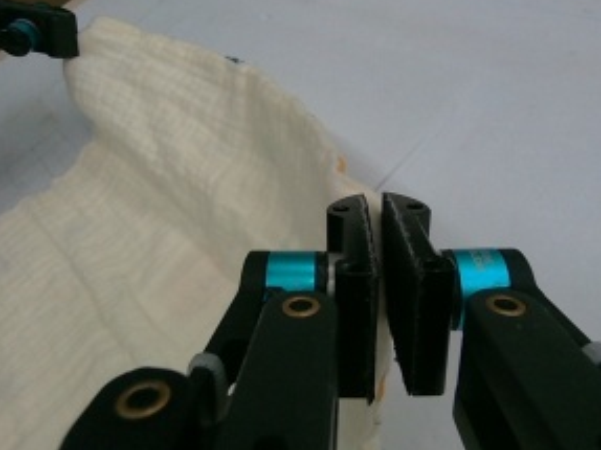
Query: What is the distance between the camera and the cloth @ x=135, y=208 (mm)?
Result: 269 millimeters
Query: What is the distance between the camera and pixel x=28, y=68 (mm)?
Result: 453 millimeters
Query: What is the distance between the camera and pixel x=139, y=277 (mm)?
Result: 237 millimeters
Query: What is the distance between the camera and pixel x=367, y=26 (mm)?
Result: 293 millimeters
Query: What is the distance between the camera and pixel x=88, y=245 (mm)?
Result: 265 millimeters
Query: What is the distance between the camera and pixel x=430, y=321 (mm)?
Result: 78 millimeters
